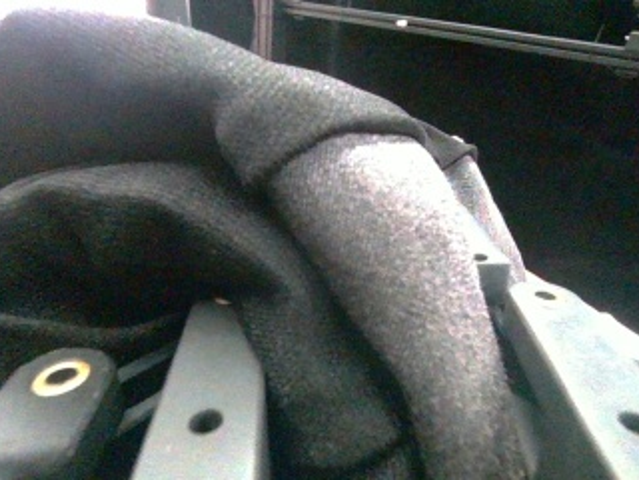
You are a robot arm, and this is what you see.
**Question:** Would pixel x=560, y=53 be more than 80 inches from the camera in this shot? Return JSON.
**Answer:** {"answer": false}

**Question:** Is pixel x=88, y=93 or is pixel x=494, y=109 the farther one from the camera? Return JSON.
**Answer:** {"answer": "pixel x=494, y=109"}

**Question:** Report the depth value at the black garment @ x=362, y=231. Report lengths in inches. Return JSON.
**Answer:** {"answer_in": 2.6}

